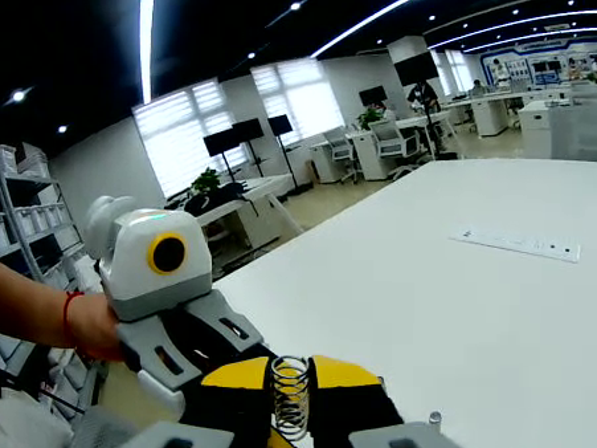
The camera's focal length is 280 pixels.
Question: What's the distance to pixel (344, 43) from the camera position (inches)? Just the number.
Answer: 193.1

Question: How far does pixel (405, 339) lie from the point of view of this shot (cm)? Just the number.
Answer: 35.0

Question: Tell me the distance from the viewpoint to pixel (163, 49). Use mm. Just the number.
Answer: 3051

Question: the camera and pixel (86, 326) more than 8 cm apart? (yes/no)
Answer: Yes.

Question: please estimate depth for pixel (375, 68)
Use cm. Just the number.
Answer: 581.7

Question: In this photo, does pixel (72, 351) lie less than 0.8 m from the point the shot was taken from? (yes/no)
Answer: No.

